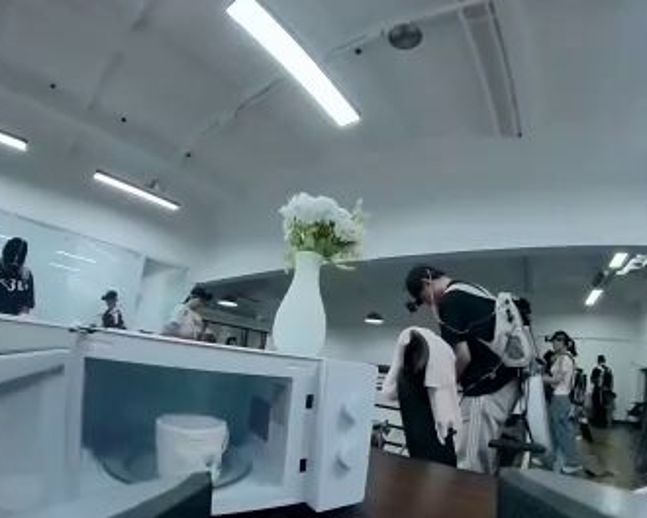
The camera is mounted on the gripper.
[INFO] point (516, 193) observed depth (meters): 2.5
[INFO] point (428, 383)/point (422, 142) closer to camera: point (428, 383)
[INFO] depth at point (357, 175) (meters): 3.8
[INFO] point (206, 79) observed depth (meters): 3.2
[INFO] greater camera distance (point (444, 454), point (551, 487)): point (444, 454)
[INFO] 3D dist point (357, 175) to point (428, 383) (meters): 3.3
